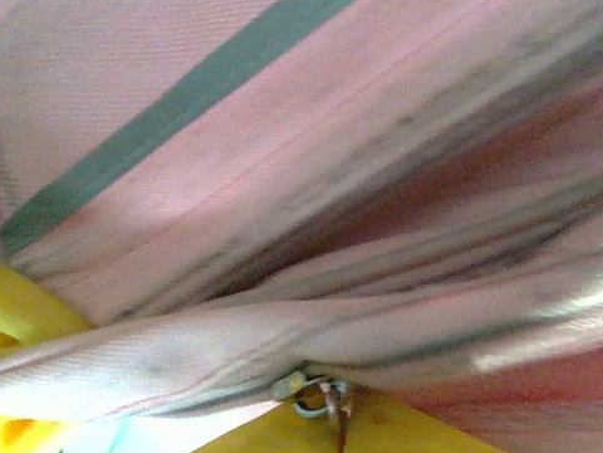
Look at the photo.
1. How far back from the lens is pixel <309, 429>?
7.5 centimeters.
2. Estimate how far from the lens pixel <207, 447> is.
7.1 centimeters.
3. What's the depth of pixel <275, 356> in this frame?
9.5 centimeters.
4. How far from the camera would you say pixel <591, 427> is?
9.3 centimeters.
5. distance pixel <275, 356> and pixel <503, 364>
4.2 centimeters.
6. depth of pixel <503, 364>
8.8 centimeters.
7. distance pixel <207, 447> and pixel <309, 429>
1.5 centimeters.
